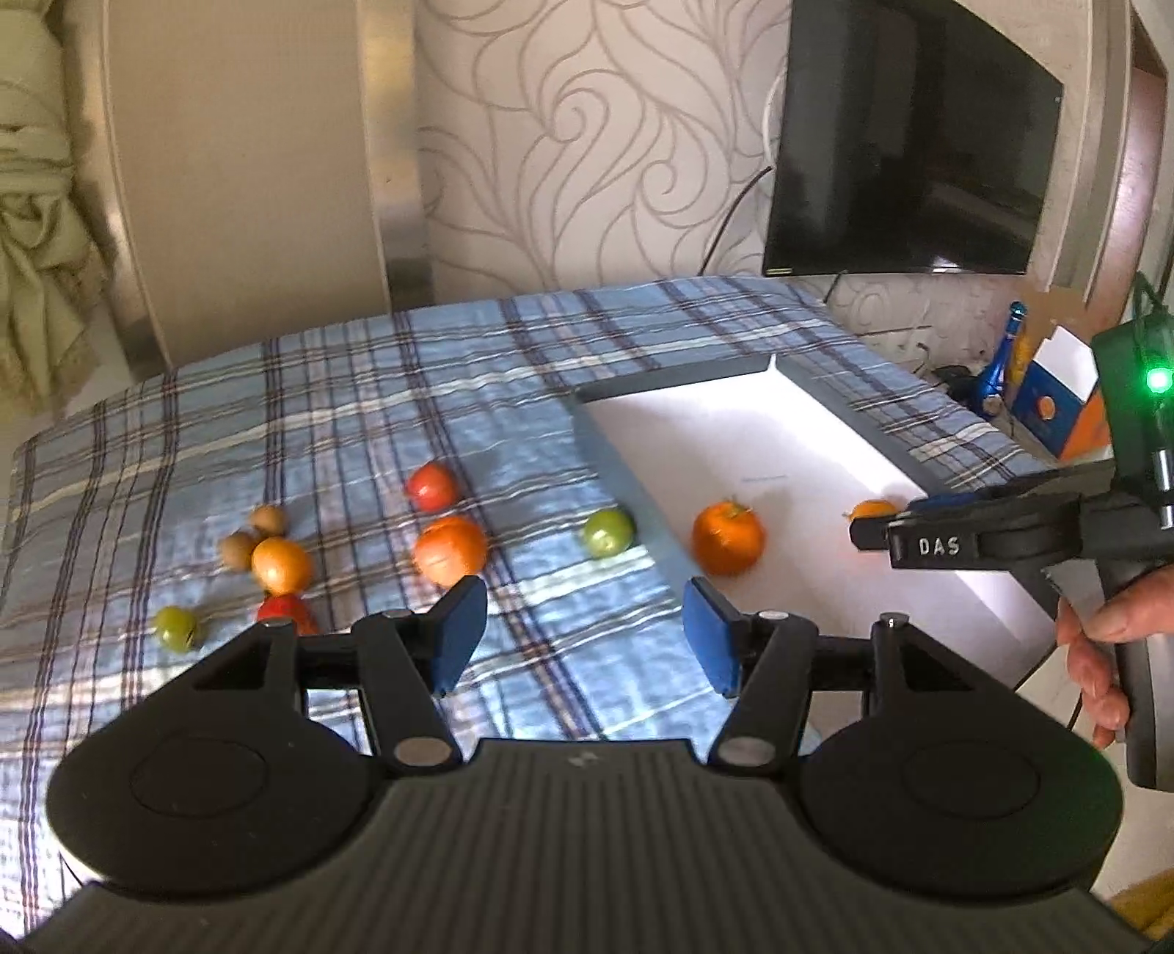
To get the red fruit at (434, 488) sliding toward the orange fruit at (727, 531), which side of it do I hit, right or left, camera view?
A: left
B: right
A

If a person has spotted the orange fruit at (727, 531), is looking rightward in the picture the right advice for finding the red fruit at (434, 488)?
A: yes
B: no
B

